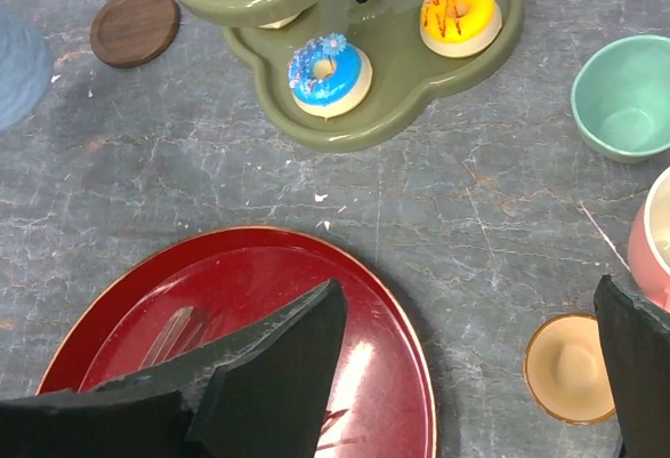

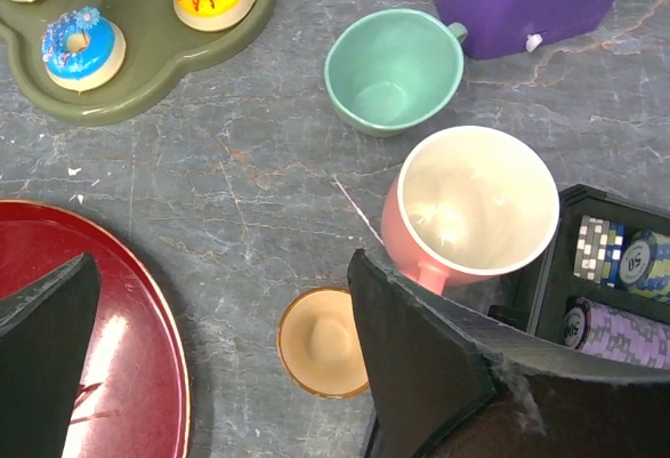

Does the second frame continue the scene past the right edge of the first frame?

yes

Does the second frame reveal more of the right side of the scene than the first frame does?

yes

